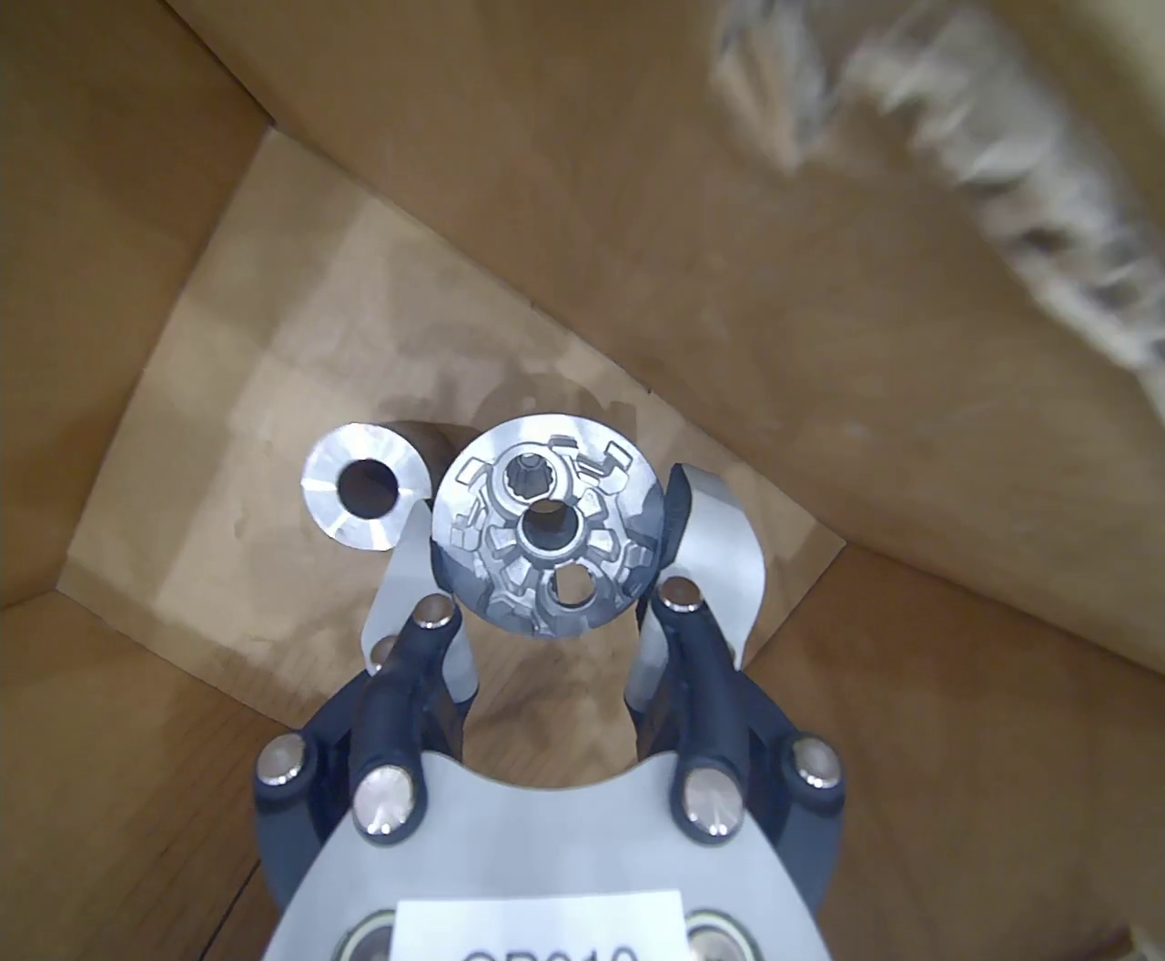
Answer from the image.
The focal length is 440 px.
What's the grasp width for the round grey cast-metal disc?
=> 5.5 cm.
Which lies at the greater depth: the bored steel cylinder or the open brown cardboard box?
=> The bored steel cylinder.
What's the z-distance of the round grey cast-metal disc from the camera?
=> 10.5 cm.
